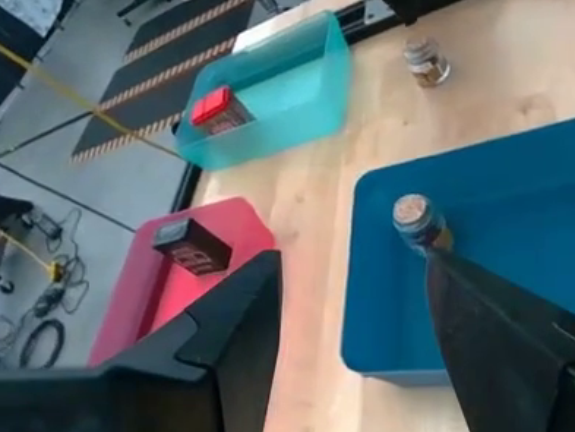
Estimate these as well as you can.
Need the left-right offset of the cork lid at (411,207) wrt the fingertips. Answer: right 3.2 in
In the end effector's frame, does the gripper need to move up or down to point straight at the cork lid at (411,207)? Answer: down
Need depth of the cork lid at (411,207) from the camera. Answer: 16.0 in
